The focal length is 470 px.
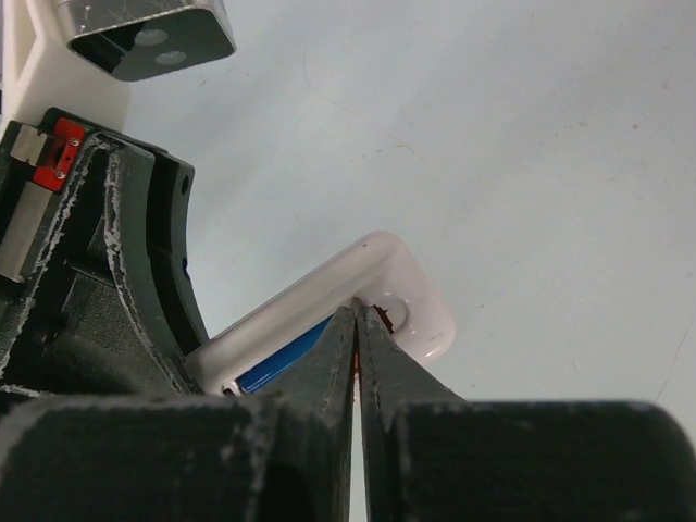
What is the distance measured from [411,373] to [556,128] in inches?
16.04

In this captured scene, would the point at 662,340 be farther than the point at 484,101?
No

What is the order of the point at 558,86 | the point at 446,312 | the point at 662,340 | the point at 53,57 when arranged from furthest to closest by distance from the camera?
the point at 558,86, the point at 662,340, the point at 446,312, the point at 53,57

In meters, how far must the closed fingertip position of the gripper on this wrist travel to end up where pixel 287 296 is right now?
0.025

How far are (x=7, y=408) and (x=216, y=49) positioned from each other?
127mm

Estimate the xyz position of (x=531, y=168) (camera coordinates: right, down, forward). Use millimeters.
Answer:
(166, -84, 419)

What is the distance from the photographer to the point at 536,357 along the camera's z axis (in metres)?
0.384

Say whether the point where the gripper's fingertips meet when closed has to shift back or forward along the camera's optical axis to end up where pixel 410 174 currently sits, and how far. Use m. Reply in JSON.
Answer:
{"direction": "forward", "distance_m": 0.279}

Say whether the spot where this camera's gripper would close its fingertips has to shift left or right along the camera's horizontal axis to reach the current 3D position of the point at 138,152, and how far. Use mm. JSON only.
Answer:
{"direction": "left", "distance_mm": 64}

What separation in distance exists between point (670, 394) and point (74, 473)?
448 mm

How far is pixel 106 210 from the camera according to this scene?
5.13 inches

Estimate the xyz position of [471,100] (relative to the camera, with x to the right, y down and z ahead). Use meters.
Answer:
(0.117, -0.151, 0.439)

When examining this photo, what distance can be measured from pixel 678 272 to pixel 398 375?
404 mm

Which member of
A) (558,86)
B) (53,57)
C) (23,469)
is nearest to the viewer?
(23,469)

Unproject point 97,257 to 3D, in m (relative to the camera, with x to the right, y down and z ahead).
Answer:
(-0.074, -0.001, 0.139)

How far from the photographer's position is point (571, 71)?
43.7cm

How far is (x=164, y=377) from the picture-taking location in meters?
0.144

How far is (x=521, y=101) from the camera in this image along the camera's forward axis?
1.425 feet

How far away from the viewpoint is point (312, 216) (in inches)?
16.82

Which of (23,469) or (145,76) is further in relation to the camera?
(145,76)

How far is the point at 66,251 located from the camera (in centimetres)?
13.3

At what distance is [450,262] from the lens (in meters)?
0.408

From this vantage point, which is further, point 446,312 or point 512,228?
point 512,228

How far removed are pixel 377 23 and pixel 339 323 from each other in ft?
1.402

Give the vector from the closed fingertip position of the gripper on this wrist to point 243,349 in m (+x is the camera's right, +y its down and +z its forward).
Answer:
(-0.037, 0.012, 0.007)

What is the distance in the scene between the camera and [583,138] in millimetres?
421

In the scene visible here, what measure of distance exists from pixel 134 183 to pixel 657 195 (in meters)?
0.429
